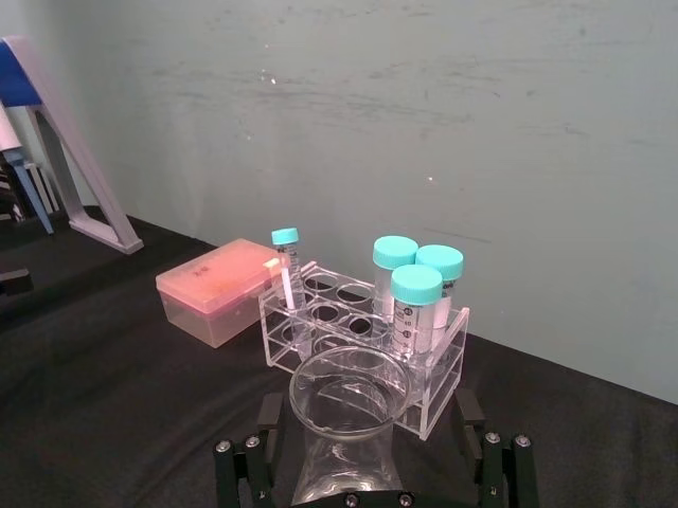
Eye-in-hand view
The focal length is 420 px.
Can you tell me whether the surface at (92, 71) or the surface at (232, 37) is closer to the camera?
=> surface at (232, 37)
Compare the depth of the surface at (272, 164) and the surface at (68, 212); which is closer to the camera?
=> surface at (68, 212)
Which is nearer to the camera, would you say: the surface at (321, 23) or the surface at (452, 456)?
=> surface at (452, 456)
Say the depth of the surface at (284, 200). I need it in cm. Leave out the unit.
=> 87.2
